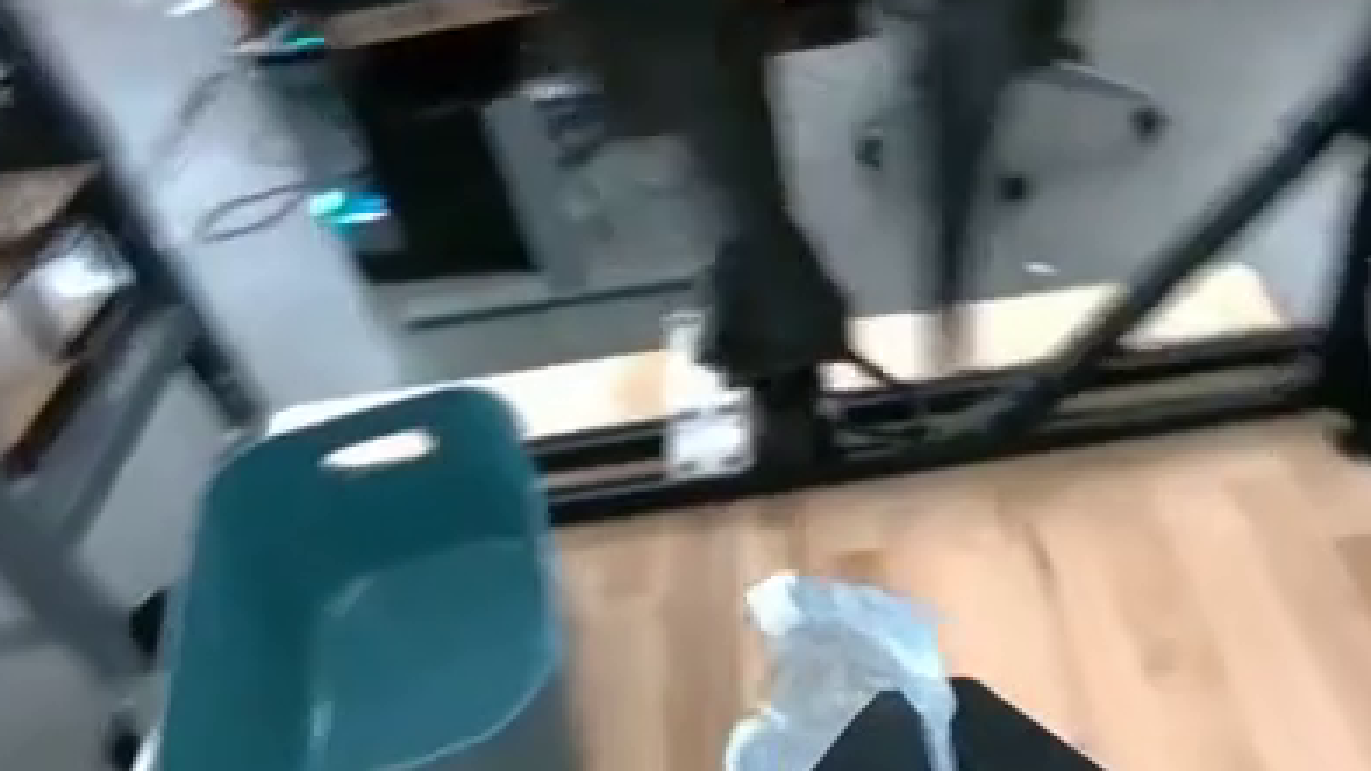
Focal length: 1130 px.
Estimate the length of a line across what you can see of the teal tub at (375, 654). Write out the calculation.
Physical span ≈ 21.6 cm
Opposite edges: (160, 665), (559, 627)
Span in pixels = sqrt((559 - 160)^2 + (665 - 627)^2) = 401 px
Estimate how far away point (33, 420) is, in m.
1.532
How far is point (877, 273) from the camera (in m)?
2.437
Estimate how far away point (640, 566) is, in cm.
73.2
